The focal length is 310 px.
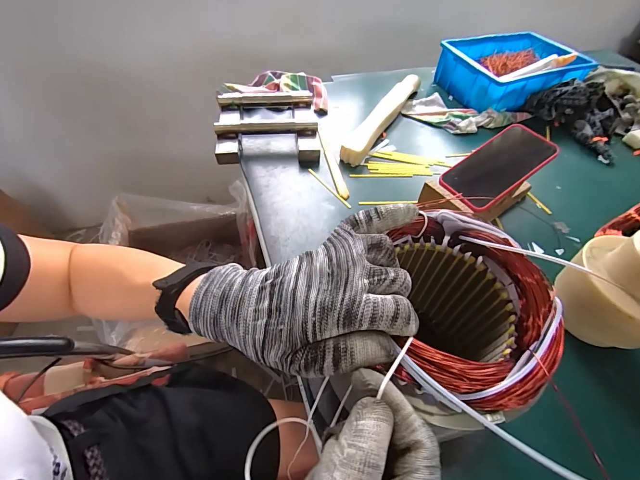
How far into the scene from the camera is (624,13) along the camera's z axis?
1274mm

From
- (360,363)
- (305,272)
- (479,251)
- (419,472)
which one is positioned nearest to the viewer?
(419,472)

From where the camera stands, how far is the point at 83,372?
0.525 meters

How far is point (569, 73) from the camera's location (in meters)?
0.663

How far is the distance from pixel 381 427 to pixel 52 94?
1.366m

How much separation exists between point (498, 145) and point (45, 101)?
132.9 cm

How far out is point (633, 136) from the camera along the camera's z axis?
629 mm

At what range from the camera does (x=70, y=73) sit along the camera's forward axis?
1009 millimetres

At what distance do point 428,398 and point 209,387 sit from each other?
0.434 metres

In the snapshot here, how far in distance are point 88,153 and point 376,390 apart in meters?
1.356

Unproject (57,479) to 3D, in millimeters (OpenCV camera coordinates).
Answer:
(-189, 173, 226)

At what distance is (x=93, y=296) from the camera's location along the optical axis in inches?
10.83

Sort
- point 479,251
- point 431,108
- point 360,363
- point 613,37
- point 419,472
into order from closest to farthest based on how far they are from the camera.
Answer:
point 419,472, point 360,363, point 479,251, point 431,108, point 613,37

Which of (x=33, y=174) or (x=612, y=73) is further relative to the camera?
(x=33, y=174)

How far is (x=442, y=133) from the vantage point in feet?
2.061

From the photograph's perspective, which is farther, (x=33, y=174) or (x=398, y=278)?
(x=33, y=174)

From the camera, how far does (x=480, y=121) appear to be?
2.133ft

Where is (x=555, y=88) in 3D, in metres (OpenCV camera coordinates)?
(0.478, -0.307, 0.638)

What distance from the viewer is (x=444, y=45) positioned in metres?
0.697

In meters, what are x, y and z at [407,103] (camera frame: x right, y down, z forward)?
(0.190, -0.296, 0.679)

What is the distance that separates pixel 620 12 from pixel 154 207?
191.9cm

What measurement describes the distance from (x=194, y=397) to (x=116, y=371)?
17.1 centimetres

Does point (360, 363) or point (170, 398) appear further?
point (170, 398)
